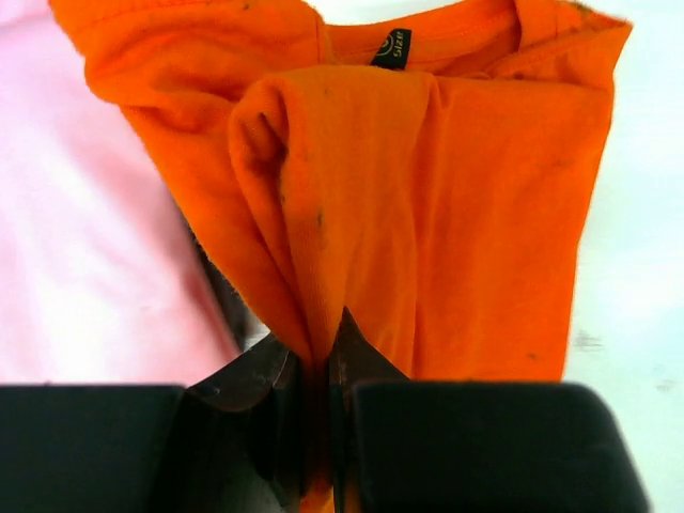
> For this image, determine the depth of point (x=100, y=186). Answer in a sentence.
Point (x=100, y=186) sits 21.1 centimetres from the camera.
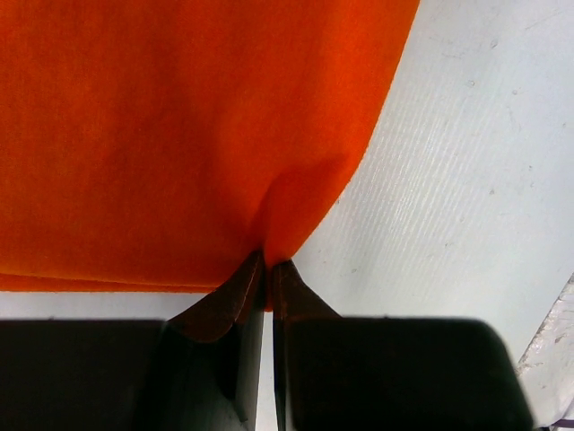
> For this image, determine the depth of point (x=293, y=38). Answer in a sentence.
Point (x=293, y=38) sits 11.9 centimetres from the camera.
